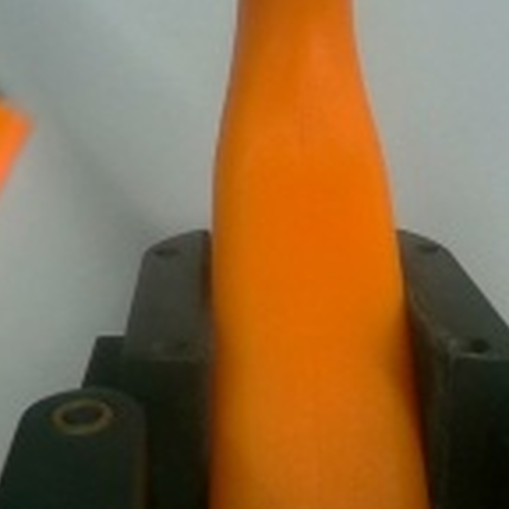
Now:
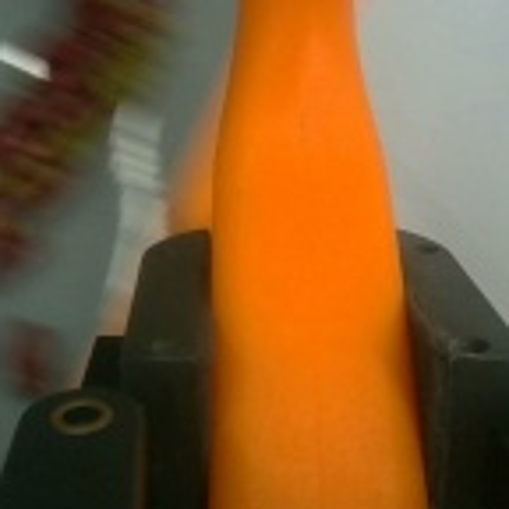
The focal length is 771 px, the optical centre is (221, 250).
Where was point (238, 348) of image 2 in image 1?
moved
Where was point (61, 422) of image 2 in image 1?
on the gripper
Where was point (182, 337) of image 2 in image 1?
on the gripper
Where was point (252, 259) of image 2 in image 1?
moved
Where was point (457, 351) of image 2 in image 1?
on the gripper
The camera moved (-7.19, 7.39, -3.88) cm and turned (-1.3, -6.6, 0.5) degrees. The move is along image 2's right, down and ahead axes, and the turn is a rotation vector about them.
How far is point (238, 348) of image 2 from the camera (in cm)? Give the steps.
In image 1: it moved, so can't triangulate
Estimated depth ≈ 8.5 cm
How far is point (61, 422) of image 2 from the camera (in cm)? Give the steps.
In image 1: it moves with the camera, so can't triangulate
Estimated depth ≈ 7.1 cm
